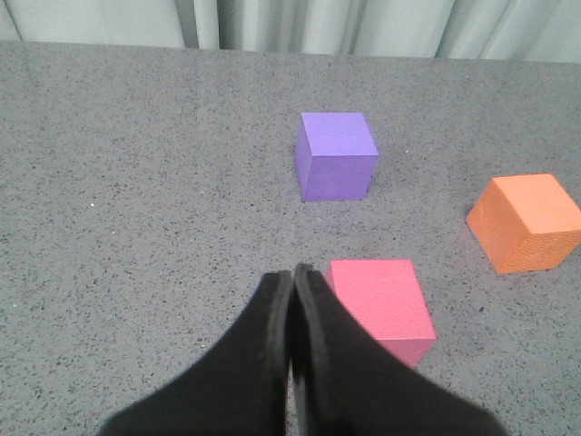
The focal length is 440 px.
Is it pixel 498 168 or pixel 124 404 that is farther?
pixel 498 168

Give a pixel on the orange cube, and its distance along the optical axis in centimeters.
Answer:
[527, 222], 35.4 centimeters

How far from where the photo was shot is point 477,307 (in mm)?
367

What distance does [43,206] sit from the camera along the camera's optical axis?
38.9cm

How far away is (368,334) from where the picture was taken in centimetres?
8.5

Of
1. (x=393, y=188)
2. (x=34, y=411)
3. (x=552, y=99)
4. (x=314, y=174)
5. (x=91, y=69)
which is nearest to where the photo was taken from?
(x=34, y=411)

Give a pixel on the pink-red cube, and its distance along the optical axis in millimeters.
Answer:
(381,305), 291 millimeters

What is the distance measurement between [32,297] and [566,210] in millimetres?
424

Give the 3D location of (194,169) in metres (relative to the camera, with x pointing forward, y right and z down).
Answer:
(0.439, -0.095, -0.028)

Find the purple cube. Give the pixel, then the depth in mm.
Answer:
(336, 156), 387 mm

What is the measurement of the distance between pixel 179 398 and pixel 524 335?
0.36 meters

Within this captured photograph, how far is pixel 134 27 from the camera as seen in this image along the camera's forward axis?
566 millimetres

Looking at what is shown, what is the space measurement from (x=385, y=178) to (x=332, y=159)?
94mm

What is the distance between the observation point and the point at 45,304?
33.0cm

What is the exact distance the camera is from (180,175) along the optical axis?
431mm

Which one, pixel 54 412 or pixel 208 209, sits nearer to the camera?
pixel 54 412

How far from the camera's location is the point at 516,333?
35.4 centimetres

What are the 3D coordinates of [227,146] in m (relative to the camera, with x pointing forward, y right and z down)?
(0.466, -0.067, -0.054)

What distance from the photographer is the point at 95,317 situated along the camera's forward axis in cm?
32.7

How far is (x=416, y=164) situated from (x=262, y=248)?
0.661 feet
